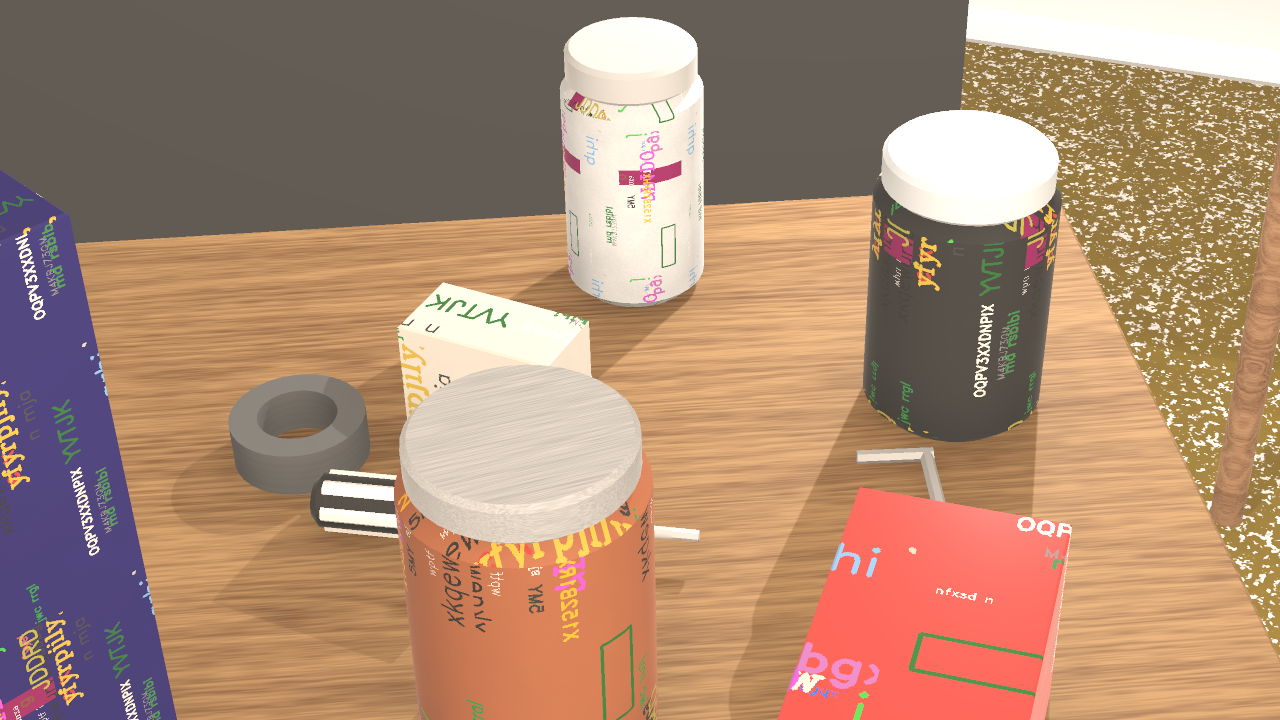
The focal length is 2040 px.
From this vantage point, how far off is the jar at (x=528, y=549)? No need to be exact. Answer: 604 mm.
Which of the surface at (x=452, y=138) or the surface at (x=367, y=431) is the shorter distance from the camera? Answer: The surface at (x=367, y=431).
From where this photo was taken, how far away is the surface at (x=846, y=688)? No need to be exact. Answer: 599 mm.
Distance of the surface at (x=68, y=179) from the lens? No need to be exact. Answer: 1201 mm.
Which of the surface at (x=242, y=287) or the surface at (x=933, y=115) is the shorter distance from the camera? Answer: The surface at (x=933, y=115).
